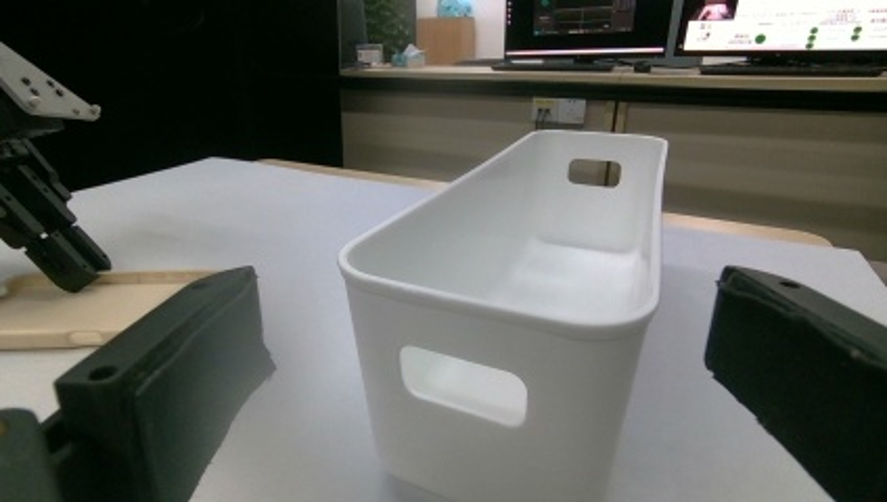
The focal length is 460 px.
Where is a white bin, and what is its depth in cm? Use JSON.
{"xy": [503, 279], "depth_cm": 32.5}
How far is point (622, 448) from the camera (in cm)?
19.8
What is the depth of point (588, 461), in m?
0.134
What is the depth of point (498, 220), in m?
0.303
